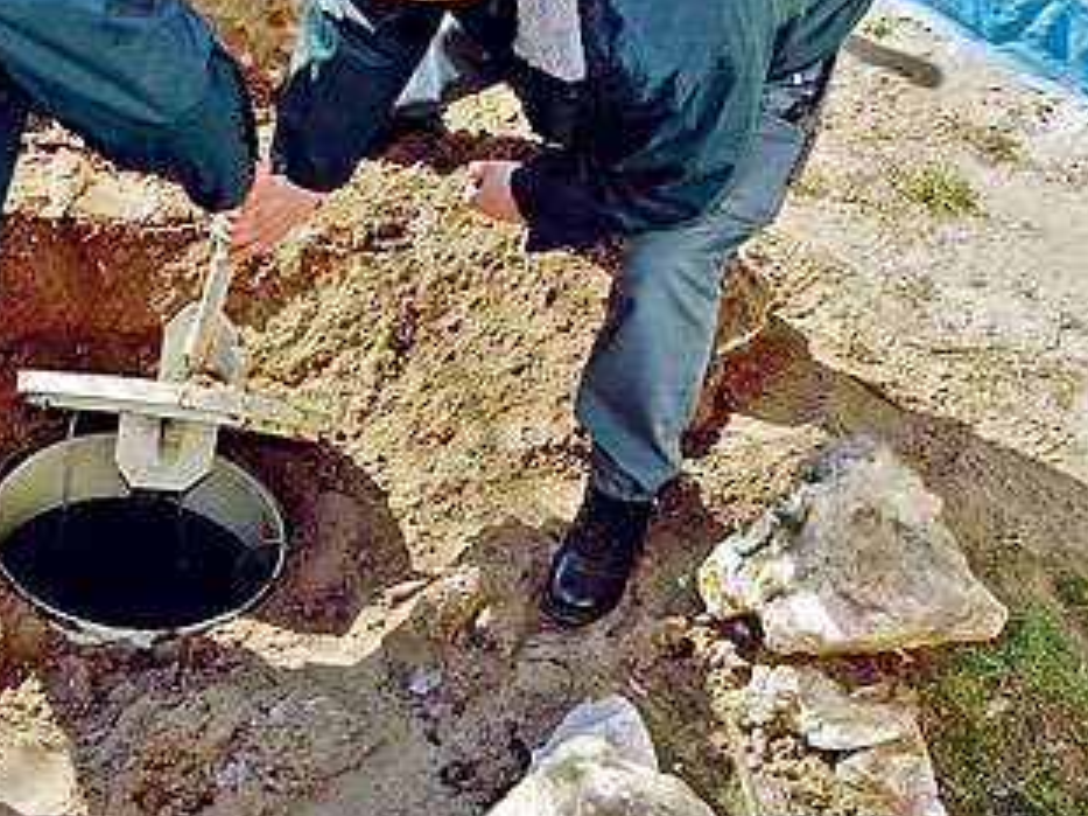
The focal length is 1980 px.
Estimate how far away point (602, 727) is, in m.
3.145
